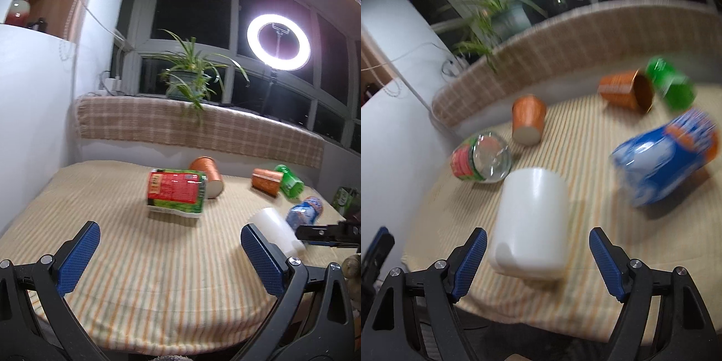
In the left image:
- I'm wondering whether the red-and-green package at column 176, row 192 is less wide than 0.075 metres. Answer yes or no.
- No
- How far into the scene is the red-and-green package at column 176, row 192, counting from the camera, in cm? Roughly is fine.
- Close to 27 centimetres.
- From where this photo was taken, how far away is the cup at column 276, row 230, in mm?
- That's 194 millimetres.
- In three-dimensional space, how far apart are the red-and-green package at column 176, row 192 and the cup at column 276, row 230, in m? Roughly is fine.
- ~0.17 metres
